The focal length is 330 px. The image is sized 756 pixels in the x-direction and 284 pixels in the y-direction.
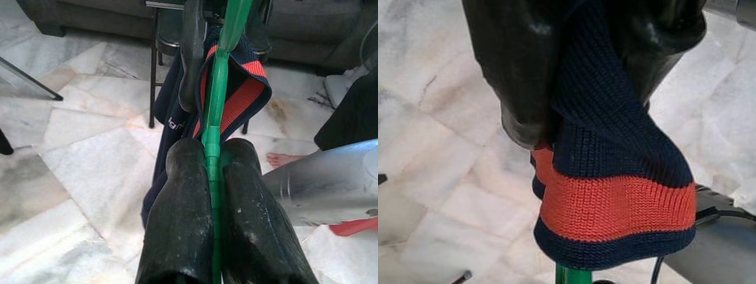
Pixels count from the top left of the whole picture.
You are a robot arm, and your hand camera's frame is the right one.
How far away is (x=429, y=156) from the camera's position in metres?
0.920

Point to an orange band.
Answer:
(618,191)

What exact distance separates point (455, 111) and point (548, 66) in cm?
87.5

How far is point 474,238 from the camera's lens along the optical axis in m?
1.078

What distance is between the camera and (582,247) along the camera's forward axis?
0.240ft

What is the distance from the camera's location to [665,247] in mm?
81

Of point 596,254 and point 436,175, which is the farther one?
point 436,175

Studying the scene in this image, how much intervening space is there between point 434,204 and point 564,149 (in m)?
1.030

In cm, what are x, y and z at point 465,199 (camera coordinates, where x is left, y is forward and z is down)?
(31.3, 100.6, 17.7)

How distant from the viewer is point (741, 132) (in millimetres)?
1037

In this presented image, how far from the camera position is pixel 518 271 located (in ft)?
3.829

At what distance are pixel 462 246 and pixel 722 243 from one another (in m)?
0.970

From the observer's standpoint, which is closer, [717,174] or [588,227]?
[588,227]

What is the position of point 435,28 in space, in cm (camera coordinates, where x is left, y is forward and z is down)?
(31.0, 79.1, -26.7)

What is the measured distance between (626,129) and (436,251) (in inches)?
46.26

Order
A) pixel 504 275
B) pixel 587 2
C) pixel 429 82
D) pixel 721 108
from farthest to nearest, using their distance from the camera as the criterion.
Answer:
1. pixel 504 275
2. pixel 721 108
3. pixel 429 82
4. pixel 587 2

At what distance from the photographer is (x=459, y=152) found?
3.068 feet

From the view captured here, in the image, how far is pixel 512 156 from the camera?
37.81 inches
